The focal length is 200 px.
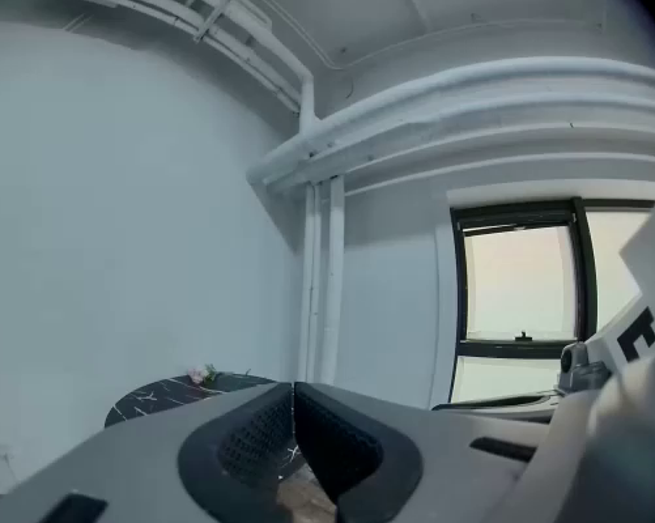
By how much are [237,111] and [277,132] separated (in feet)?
1.51

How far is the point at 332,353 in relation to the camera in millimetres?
1120

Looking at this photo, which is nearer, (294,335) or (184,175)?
(184,175)

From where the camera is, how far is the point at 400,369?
1.12 metres

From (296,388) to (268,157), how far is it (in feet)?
4.72

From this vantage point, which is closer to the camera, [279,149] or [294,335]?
[279,149]

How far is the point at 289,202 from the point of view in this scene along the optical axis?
1.76 meters

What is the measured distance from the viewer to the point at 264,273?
4.655ft

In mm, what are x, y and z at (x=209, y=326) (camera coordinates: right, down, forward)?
(-693, 376, 993)

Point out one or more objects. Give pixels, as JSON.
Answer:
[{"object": "window", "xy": [522, 289]}]

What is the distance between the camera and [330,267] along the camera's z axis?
4.033 feet

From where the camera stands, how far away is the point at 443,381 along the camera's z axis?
971mm

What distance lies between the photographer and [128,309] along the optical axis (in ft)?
2.07

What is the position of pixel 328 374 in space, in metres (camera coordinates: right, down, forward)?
(0.025, 0.684, 1.086)

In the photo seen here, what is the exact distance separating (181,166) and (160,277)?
67.0 centimetres

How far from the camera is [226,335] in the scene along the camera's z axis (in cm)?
108.1

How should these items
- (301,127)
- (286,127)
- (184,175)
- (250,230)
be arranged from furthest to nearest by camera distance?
(286,127), (250,230), (301,127), (184,175)

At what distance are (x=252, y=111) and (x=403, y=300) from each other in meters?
1.91
